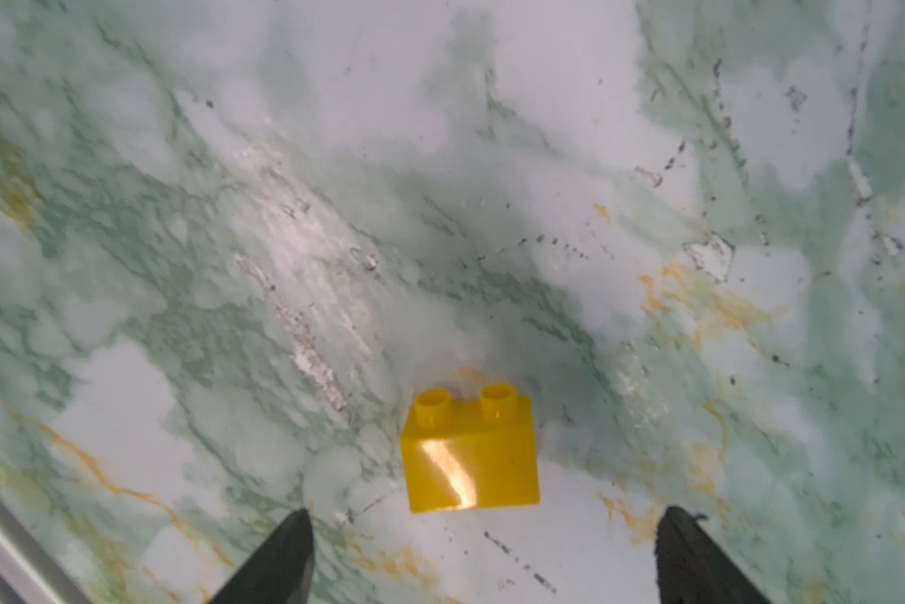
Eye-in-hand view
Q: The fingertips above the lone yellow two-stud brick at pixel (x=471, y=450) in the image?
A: No
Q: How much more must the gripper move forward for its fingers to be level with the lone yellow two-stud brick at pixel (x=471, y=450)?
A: Approximately 1.9 cm
